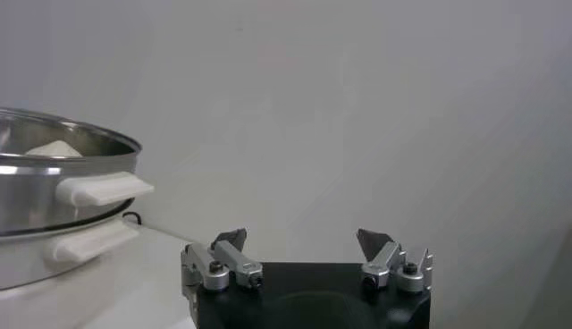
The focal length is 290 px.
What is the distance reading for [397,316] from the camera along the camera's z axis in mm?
126

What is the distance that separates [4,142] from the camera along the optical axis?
0.440m

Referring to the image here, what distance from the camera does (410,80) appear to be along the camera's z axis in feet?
1.757

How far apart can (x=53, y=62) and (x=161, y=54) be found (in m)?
0.270

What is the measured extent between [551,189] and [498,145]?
12.0 cm

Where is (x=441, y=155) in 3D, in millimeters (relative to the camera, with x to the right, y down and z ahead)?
(283, -20, 540)

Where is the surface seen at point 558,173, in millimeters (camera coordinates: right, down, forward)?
(470, 14, 507)

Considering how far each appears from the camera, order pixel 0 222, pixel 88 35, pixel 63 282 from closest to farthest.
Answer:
pixel 0 222 < pixel 63 282 < pixel 88 35

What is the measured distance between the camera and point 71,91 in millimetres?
664

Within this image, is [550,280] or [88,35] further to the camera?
[88,35]

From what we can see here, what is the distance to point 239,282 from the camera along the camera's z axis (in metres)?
0.145

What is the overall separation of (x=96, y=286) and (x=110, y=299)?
0.218 feet

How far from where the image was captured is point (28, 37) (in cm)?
66.8

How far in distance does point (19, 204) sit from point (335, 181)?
18.30 inches

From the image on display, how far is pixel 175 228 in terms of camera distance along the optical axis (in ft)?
2.147

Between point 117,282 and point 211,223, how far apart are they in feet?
0.703

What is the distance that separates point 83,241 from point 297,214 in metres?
0.384

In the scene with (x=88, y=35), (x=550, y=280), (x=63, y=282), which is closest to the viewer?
(x=63, y=282)

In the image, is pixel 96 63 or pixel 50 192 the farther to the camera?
pixel 96 63

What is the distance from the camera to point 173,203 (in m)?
0.650

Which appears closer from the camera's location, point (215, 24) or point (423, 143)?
point (423, 143)

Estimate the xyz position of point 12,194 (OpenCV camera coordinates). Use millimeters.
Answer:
(-235, 24, 246)

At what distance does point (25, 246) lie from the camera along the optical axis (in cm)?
26.4
